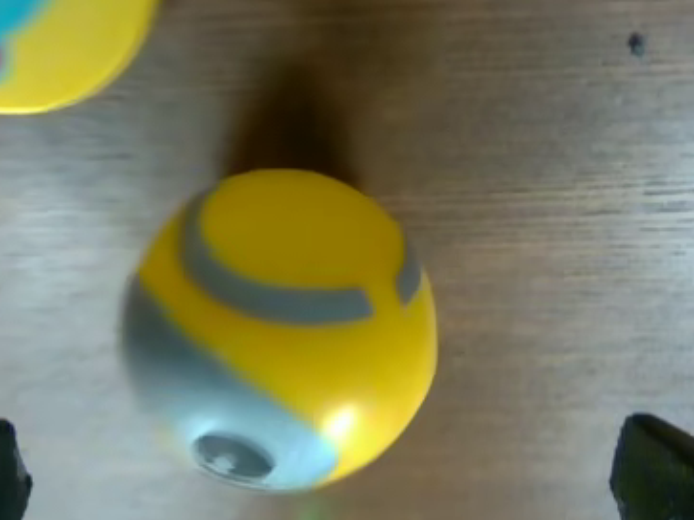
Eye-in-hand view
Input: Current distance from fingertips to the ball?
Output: 2.0 cm.
